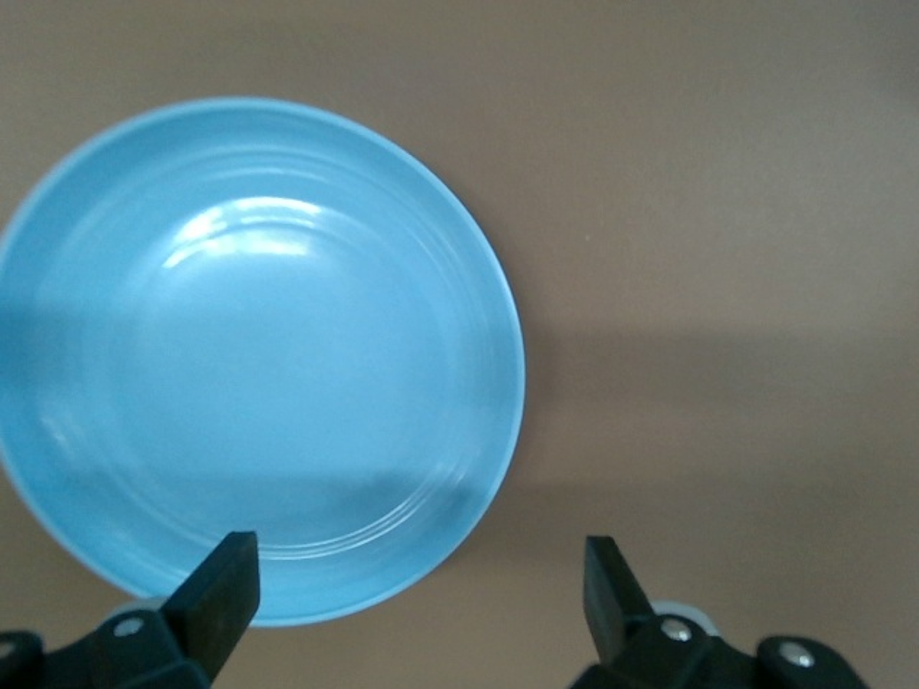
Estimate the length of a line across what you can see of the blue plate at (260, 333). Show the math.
True span ≈ 20.3 cm
Edges: (262, 99), (262, 623)
Span in the image = 623 - 99 = 524 px
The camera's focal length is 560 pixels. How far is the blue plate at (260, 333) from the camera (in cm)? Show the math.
Distance from the camera = focal length × true span / span in the image = 560 × 20.3 / 524 = 21.7 cm
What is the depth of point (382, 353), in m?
0.225
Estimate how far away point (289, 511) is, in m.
0.234
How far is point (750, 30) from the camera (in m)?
0.214
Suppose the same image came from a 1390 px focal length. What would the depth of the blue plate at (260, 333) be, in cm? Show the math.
Distance from the camera = focal length × true span / span in the image = 1390 × 20.3 / 524 = 53.8 cm
